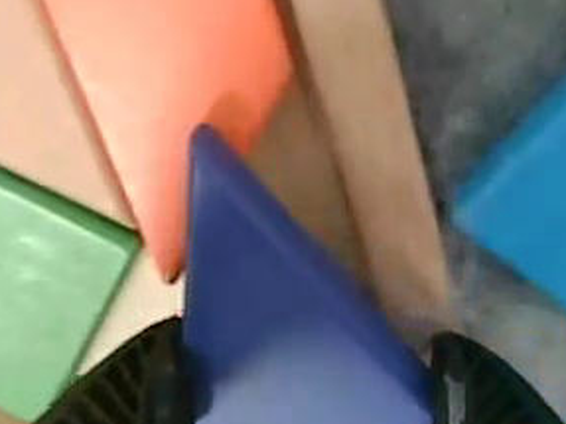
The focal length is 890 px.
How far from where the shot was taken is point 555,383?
0.454ft

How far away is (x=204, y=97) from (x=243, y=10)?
0.01 metres

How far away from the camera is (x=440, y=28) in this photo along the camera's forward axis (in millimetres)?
115

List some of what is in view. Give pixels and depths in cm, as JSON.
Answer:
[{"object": "dark blue triangle", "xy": [279, 346], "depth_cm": 11.3}]

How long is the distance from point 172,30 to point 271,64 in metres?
0.01

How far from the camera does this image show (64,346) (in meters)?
0.13

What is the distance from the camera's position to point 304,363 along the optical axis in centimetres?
11.4

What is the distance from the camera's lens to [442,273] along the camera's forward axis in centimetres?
12.7

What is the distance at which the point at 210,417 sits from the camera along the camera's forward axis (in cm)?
11.9

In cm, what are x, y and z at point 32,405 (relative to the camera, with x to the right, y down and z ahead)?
(-3.8, 3.0, 13.9)

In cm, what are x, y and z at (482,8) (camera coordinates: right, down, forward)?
(2.5, -2.6, 11.3)

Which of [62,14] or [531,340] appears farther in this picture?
[531,340]

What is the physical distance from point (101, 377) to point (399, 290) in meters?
0.04

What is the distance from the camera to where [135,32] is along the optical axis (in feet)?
0.37

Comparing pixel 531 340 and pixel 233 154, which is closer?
pixel 233 154

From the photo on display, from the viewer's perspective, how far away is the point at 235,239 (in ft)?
0.35

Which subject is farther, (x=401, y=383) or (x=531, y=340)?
(x=531, y=340)

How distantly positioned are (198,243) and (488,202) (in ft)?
0.13
